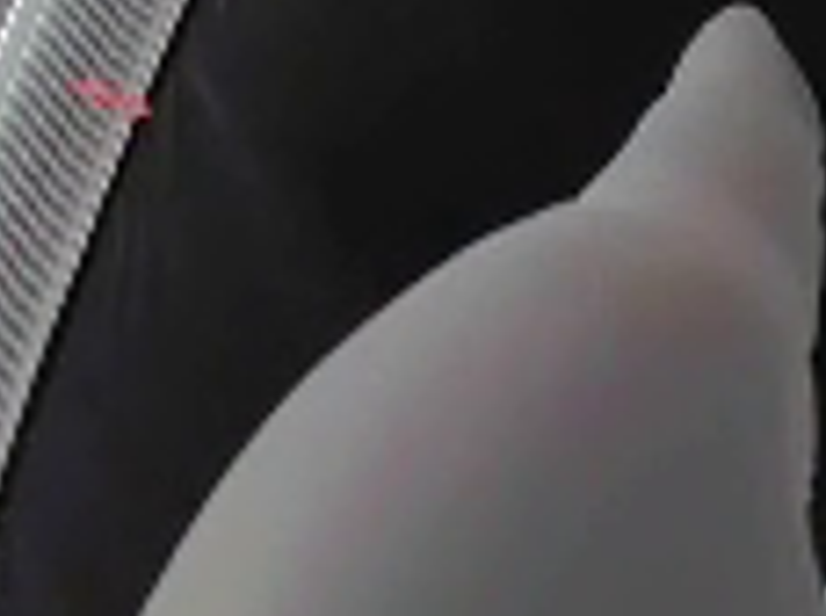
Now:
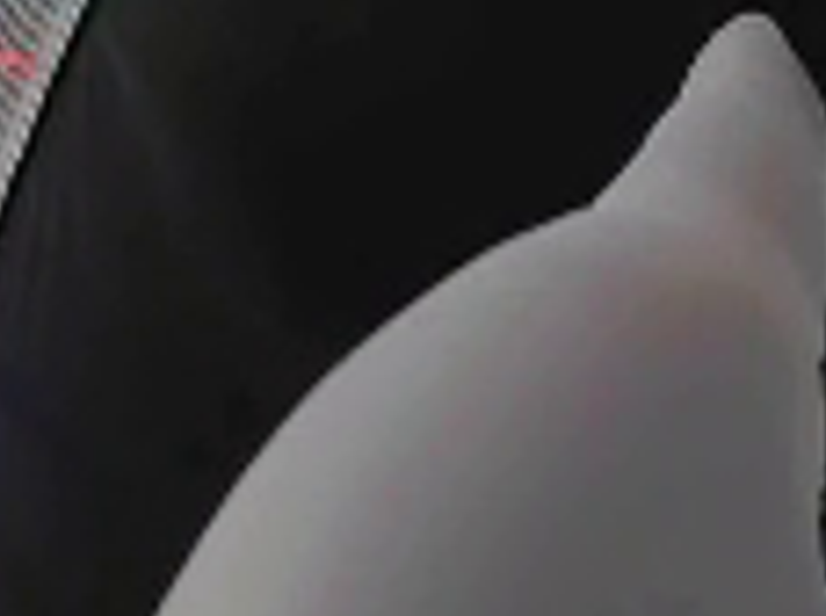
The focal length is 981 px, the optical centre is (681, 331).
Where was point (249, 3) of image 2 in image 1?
[338, 35]
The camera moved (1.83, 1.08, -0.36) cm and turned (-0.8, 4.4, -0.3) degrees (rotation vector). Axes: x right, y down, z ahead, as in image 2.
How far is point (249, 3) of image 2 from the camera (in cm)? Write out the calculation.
Match in image 1: (338, 35)
Lens distortion: too large to triangulate
Depth ≈ 102.9 cm
